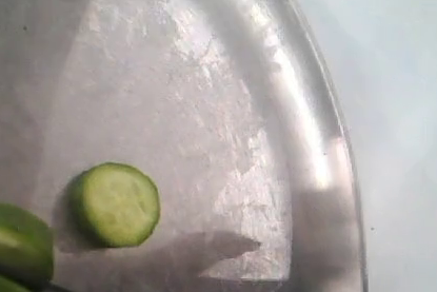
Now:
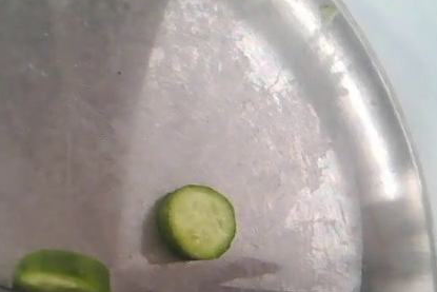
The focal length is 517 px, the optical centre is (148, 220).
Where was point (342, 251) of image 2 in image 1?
[272, 237]
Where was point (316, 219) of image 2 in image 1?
[246, 203]
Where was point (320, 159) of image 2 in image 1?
[251, 139]
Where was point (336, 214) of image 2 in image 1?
[266, 198]
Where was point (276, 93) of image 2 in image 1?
[206, 65]
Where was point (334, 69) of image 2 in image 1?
[267, 42]
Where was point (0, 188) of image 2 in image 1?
out of view
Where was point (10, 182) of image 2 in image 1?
out of view
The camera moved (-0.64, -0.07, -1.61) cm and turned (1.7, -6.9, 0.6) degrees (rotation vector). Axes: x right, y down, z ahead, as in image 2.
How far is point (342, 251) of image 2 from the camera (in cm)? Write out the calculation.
Match in image 1: (272, 237)
Lens distortion: small
With the camera's turn undone = (272, 237) rotated by (-1.7, 6.9, -0.6) degrees = (341, 252)
Parallax in x = 341 − 342 = -1 px, too small to triangulate
Depth by eye ≈ 16.8 cm
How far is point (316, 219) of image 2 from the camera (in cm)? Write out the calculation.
Match in image 1: (246, 203)
Lens distortion: small
With the camera's turn undone = (246, 203) rotated by (-1.7, 6.9, -0.6) degrees = (312, 217)
Parallax in x = 312 − 316 = -4 px, too small to triangulate
Depth by eye ≈ 16.6 cm
